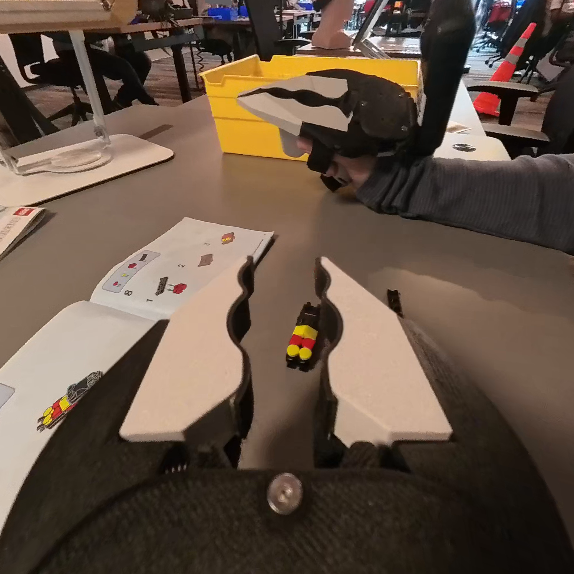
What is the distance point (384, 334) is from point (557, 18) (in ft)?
17.735

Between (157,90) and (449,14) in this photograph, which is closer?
(449,14)

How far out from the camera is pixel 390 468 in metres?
0.065

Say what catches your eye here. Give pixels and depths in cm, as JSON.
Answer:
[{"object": "open booklet", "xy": [179, 269], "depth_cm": 25.2}, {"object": "table", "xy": [472, 319], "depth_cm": 22.3}]

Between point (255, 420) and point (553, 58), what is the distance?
5235 mm

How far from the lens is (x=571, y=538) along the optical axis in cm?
13.1

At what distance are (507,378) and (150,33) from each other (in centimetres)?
359.0

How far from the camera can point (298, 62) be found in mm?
521

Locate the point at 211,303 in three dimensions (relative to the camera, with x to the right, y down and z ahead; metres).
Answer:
(-0.026, 0.006, 0.101)

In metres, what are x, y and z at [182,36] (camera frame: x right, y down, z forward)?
(-0.796, -1.904, 2.303)

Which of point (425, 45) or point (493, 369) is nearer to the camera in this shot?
point (493, 369)

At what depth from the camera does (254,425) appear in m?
0.166

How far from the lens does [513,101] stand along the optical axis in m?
1.149

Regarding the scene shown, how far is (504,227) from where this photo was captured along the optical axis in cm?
29.3

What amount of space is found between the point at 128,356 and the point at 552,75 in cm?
539.9

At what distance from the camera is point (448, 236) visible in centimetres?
30.4

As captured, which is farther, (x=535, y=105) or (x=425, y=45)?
(x=535, y=105)

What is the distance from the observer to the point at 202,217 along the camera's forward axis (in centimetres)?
33.0
